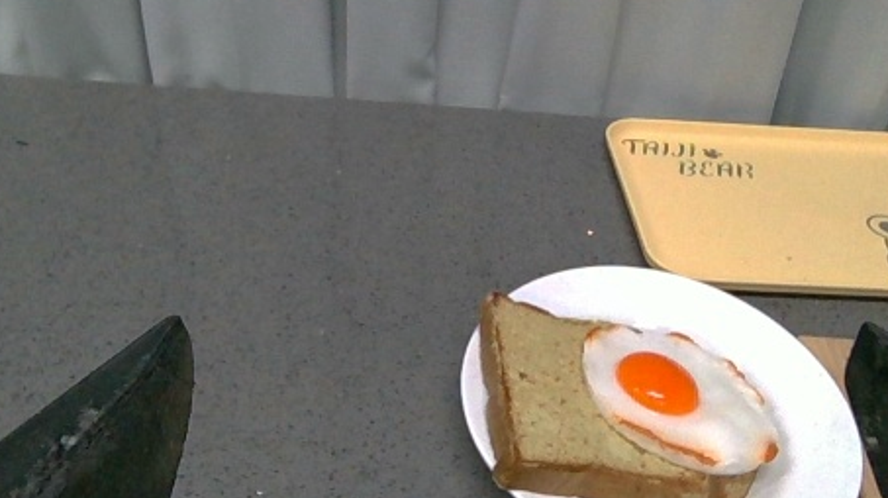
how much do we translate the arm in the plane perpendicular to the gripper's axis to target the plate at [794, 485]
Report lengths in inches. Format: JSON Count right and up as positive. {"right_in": 6.4, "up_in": -9.5}
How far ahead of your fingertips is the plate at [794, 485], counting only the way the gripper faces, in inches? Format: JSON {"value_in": 7.0}
